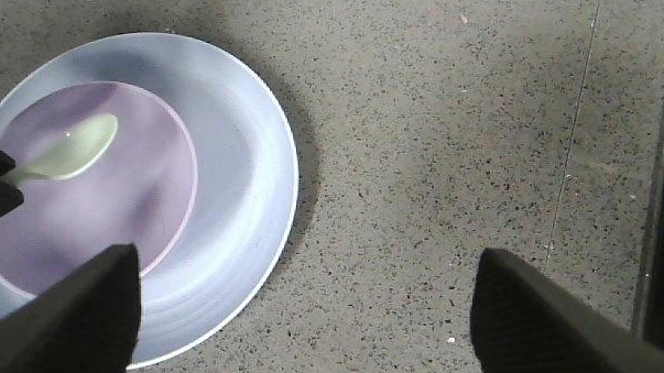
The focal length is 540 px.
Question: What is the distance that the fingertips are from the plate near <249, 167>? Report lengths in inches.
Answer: 10.2 inches

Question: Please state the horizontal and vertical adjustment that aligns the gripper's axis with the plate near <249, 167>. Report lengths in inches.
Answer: left 1.6 inches and down 3.0 inches

